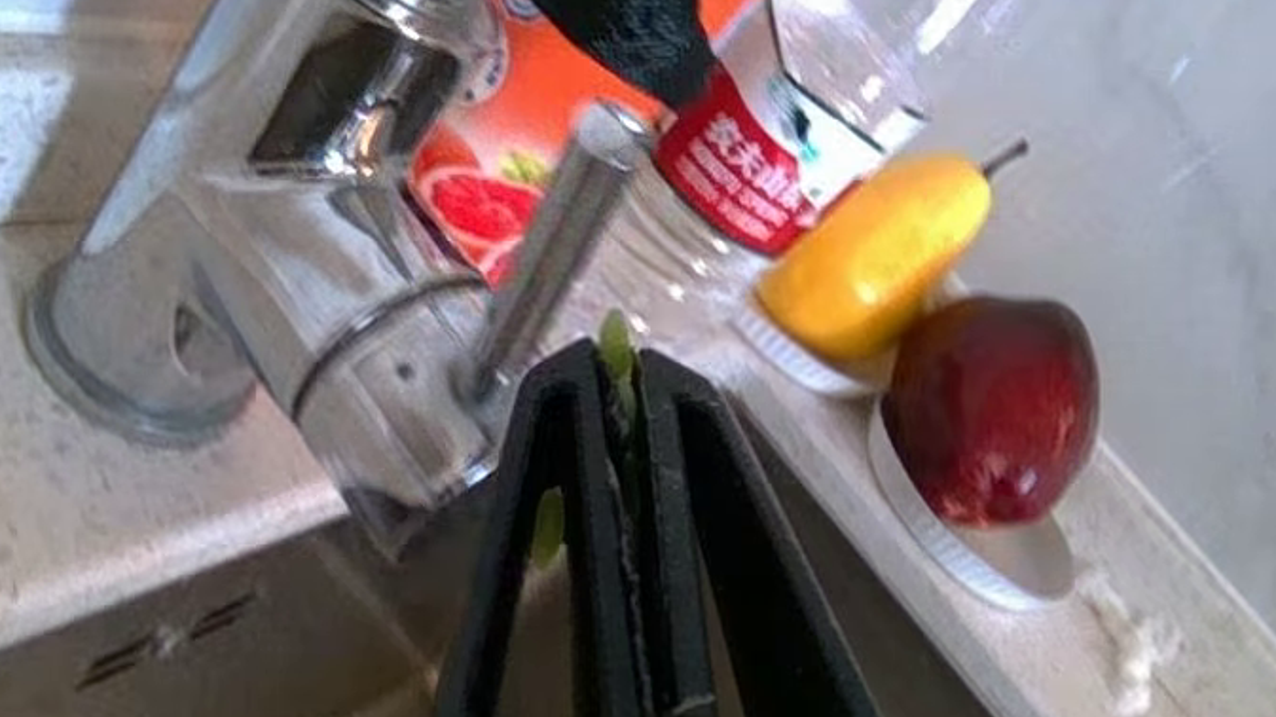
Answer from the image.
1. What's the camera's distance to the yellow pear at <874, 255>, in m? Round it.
About 0.48 m
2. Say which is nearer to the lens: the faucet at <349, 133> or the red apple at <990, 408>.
The faucet
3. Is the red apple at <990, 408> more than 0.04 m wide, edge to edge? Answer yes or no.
Yes
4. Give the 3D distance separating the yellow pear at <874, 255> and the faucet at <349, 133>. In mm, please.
About 313 mm
